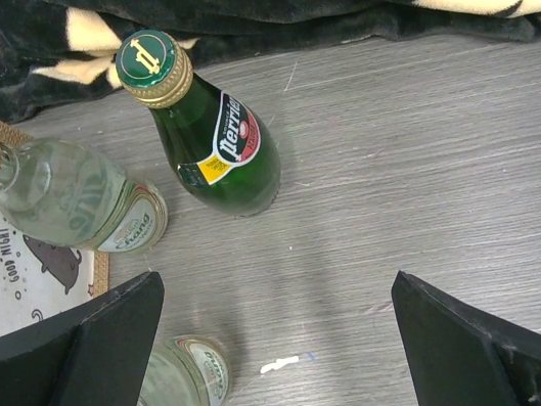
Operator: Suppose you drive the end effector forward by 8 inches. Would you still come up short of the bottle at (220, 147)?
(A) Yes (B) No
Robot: B
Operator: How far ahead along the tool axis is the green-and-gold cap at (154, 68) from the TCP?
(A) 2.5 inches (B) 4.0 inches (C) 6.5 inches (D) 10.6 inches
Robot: A
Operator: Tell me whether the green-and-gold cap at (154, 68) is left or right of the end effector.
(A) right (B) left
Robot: B
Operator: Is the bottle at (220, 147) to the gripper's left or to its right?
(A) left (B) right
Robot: A
